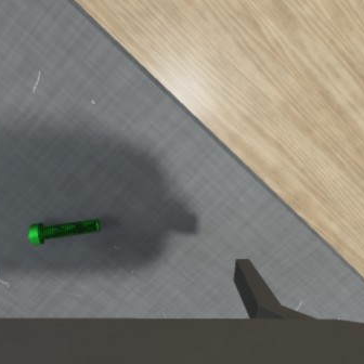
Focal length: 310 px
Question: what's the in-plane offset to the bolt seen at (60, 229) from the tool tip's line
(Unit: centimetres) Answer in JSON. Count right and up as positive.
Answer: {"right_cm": -2.4, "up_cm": 0.5}

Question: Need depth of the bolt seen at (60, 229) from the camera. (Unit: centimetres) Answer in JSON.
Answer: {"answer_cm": 13.2}

